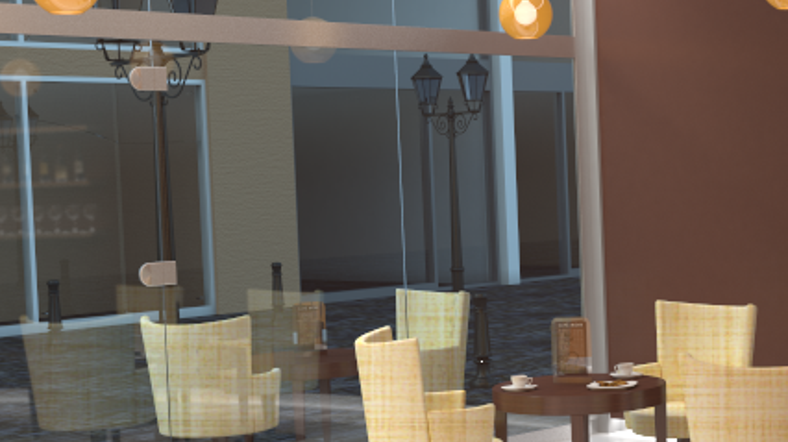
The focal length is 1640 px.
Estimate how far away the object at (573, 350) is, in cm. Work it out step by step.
Endpoints: (569, 317), (571, 375)
Actual span ≈ 29.4 cm
Apparent span = √((571 − 569)² + (375 − 317)²) = 58 px
Distance = focal length × actual span ÷ apparent span = 1640 × 29.4 ÷ 58 = 831.3 cm
